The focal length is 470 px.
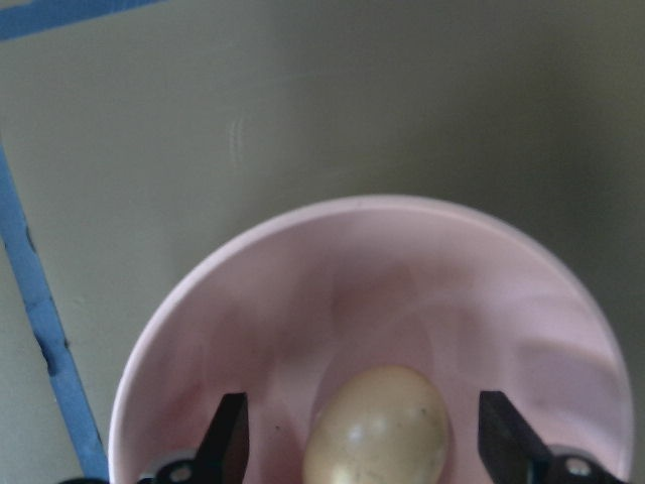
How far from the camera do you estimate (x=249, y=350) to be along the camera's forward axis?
0.504 feet

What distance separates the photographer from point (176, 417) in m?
0.136

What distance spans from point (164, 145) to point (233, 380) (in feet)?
0.270

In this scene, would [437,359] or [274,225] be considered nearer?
[274,225]

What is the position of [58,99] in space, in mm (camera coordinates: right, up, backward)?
(-90, 47, -155)

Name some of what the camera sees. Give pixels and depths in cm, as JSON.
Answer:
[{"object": "egg", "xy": [379, 434], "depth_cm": 14.3}]

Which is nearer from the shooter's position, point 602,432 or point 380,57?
point 602,432

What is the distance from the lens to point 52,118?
0.511 feet

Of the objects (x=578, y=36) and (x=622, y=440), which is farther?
(x=578, y=36)

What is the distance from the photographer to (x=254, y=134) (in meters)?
0.160

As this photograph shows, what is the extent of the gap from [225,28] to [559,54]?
116mm

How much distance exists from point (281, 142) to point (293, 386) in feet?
0.279

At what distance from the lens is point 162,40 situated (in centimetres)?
15.5

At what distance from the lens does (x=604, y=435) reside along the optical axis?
127 millimetres

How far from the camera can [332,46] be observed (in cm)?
15.9

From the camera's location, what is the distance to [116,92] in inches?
6.15

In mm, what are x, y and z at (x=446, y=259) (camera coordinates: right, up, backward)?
(36, -6, -140)

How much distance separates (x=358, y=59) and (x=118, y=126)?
0.277ft
